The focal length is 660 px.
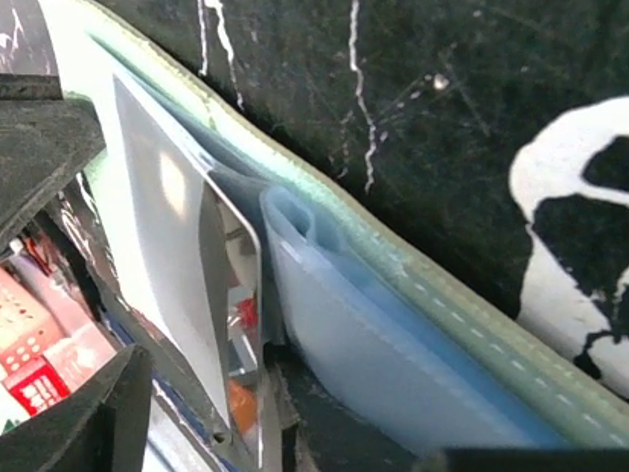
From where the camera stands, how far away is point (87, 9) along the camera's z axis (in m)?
0.127

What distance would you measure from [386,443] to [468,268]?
0.025 metres

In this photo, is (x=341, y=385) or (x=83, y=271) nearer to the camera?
(x=341, y=385)

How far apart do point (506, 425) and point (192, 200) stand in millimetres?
70

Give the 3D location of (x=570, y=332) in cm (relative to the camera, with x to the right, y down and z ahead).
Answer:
(2.8, 1.1, 7.7)

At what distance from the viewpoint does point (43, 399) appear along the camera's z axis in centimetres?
66.0

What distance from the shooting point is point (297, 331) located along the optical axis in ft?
0.371

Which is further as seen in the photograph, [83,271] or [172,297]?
[83,271]

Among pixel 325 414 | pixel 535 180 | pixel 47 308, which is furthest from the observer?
pixel 47 308

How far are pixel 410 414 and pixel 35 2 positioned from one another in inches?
5.21

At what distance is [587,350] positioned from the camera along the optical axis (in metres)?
0.076

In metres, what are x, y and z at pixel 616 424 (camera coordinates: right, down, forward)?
(0.032, 0.020, 0.074)

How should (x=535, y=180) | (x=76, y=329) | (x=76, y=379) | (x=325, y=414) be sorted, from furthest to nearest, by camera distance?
(x=76, y=379), (x=76, y=329), (x=325, y=414), (x=535, y=180)

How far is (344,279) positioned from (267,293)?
22mm

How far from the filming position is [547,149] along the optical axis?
66 mm

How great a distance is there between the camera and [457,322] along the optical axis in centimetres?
8.4

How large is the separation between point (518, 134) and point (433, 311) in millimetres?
28

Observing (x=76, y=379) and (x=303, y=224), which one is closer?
(x=303, y=224)

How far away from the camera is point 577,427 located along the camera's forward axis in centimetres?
7.5

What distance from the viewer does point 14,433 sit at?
8.6cm

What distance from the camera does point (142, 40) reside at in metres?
0.118

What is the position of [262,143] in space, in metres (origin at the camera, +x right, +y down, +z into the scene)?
(-0.008, -0.014, 0.101)
